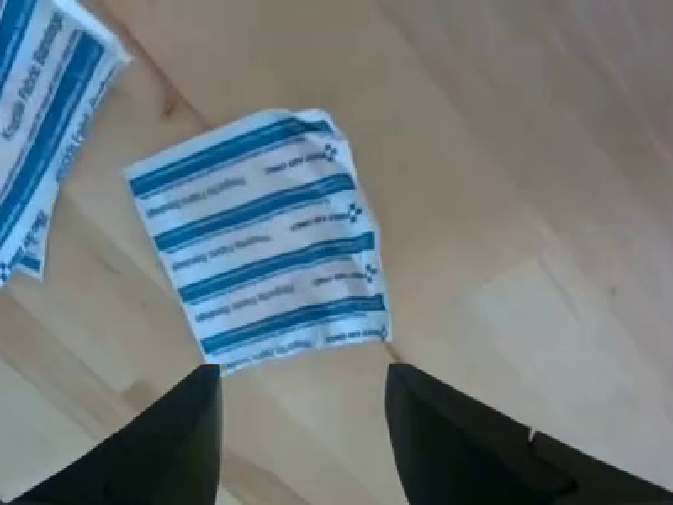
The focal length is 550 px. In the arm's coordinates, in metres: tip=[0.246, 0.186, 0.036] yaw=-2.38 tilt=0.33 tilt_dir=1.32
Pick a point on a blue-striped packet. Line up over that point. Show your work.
Blue-striped packet: at (261, 234)
Spot straight below the gripper: (350, 294)
Error right in the picture ≈ -0.024 m
Error up in the picture ≈ 0.014 m
Picture right, in the arm's axes = (cos(yaw), sin(yaw)) = (cos(-2.38), sin(-2.38)) = (-0.724, -0.690)
Picture up, in the arm's axes = (-sin(yaw), cos(yaw)) = (0.690, -0.724)
Move = error right * picture right + error up * picture up = -0.024 * (-0.724, -0.690) + 0.014 * (0.690, -0.724) = (0.027, 0.006) m
Target = tip + move = (0.246, 0.186) + (0.027, 0.006) = (0.273, 0.192) m
Distance to move = sqrt(0.027^2 + 0.006^2) = 0.028 m
Lined up to begin with (within 0.02 m)? 0.028 >= 0.02, so no
